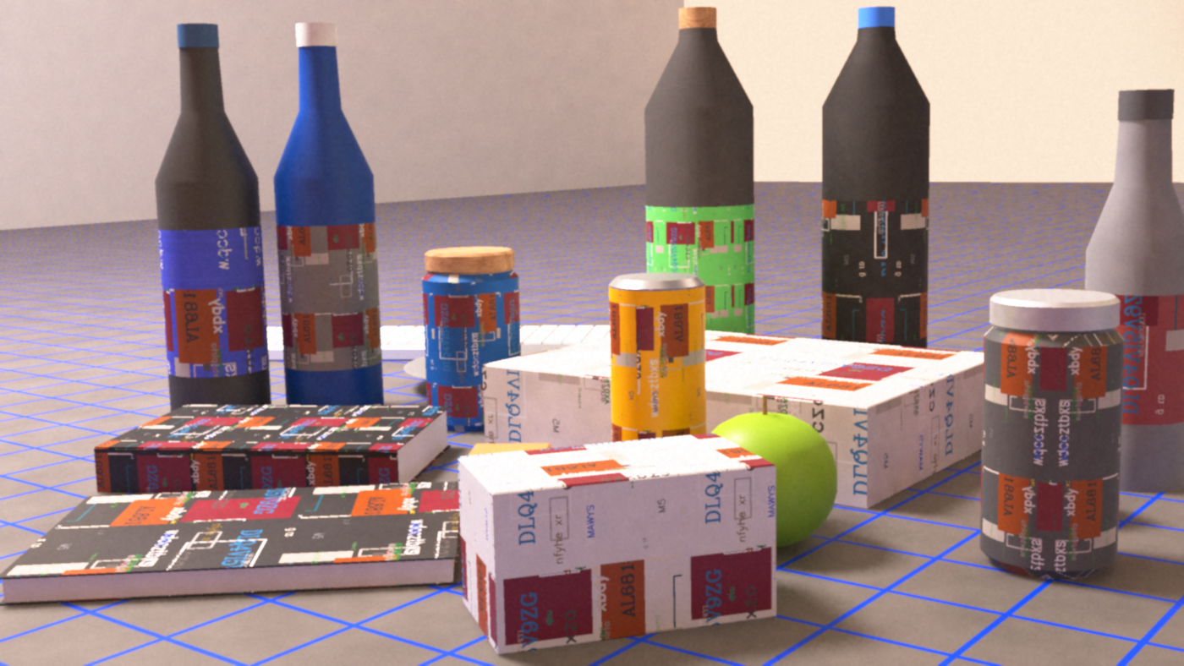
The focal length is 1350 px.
### At what distance from the camera does the jar near [468, 326] appear?
~0.97 m

### How far away does the spot at pixel [525, 3] sit from the point where this was shot?
~5.25 m

### Which is further into the scene, the bottle near [326, 242] or the can near [657, 356]?
the bottle

### Range to the spot at pixel [891, 251]?
~1.09 m

### I'd like to know which is nearer the camera: the spot at pixel [462, 182] or the spot at pixel [256, 483].
the spot at pixel [256, 483]

